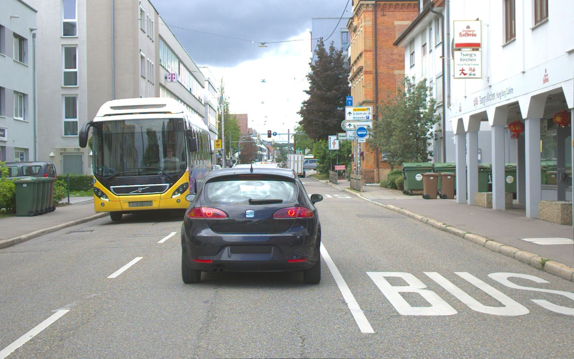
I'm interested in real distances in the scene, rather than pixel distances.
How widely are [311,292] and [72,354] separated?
166 inches

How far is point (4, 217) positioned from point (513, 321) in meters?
20.0

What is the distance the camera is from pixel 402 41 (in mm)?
65349

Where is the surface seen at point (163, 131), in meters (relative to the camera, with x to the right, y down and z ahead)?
(-3.28, -1.20, 27.65)

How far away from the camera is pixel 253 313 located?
10.4 metres

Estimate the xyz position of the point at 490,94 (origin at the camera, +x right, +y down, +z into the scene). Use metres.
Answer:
(6.21, -2.43, 30.95)

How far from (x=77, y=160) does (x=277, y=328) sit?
1943 inches

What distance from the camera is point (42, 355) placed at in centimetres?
829

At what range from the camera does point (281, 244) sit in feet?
38.8

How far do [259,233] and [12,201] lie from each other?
18.5m

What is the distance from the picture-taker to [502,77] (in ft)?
96.3

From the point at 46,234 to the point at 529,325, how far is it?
1475 centimetres

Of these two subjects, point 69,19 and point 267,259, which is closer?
point 267,259

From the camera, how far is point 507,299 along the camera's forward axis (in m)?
11.7

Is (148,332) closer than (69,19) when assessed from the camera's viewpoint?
Yes

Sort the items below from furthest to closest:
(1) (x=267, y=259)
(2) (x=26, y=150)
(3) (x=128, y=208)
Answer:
1. (2) (x=26, y=150)
2. (3) (x=128, y=208)
3. (1) (x=267, y=259)

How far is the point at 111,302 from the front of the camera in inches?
451

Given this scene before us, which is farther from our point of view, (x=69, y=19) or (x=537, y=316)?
(x=69, y=19)

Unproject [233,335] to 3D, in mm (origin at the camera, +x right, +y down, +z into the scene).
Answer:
(-459, 1408, 9086)

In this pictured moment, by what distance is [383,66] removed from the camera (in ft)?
214

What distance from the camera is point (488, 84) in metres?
31.6

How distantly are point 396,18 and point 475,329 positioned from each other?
57.2 m

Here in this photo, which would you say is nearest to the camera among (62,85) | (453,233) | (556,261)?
(556,261)
